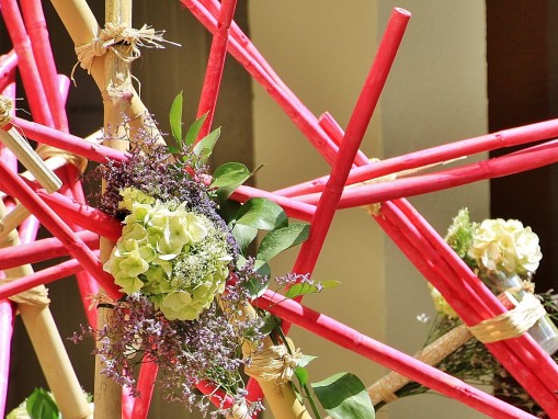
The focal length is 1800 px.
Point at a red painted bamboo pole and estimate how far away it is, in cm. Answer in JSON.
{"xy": [351, 140], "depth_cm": 203.6}
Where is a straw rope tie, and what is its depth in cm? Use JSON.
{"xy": [120, 44], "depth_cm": 202.4}
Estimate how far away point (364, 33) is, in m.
3.004
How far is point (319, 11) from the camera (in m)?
3.037
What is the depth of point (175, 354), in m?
1.956
